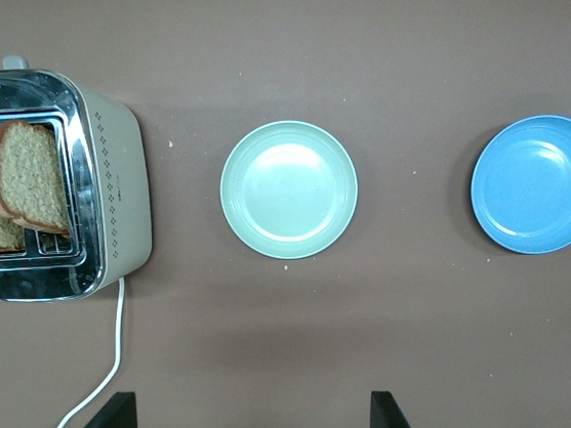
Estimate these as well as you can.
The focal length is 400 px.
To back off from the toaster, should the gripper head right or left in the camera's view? Right.
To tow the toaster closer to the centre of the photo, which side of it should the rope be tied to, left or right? Right.
